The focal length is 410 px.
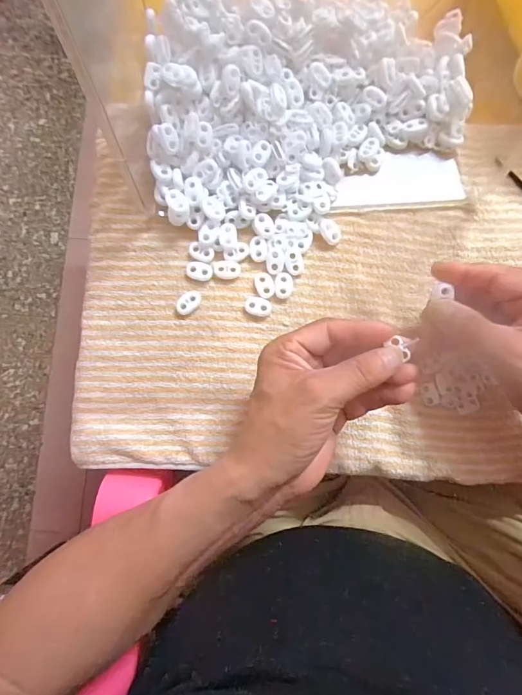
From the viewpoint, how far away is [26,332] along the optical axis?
2.849 ft

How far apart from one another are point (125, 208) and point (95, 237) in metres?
0.04

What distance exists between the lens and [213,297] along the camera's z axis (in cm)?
35.1

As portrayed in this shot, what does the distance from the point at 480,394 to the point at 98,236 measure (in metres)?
0.35

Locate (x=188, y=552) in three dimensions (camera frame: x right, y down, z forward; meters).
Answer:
(-0.046, 0.132, 0.262)

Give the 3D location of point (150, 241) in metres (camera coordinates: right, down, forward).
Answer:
(-0.098, -0.094, 0.360)

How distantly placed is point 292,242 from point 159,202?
118 millimetres

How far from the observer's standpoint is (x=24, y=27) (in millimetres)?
946

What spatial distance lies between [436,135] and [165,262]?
0.26 meters

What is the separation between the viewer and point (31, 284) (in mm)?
877

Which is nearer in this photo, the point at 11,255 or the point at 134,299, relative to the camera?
the point at 134,299

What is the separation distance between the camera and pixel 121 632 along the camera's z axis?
265 mm

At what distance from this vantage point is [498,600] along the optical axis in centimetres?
35.8

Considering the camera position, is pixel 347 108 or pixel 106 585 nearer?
pixel 106 585

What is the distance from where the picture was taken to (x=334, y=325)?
271 mm

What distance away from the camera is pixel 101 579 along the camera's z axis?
0.26 m

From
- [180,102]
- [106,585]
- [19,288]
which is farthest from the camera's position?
[19,288]

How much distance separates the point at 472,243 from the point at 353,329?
17.5 cm

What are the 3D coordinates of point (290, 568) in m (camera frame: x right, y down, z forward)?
(0.027, 0.200, 0.369)

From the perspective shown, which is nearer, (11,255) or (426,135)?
(426,135)

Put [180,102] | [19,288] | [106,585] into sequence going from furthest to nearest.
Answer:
[19,288] > [180,102] > [106,585]

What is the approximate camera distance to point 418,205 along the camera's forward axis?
363 mm

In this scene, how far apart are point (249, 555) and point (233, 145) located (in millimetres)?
353
